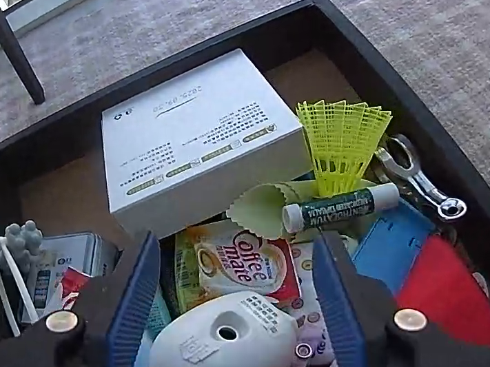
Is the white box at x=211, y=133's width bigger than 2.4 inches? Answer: yep
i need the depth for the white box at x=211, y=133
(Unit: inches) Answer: 10.0 inches
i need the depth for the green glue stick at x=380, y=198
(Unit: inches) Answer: 9.4 inches
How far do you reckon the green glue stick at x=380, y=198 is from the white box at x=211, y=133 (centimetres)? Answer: 10.7 centimetres
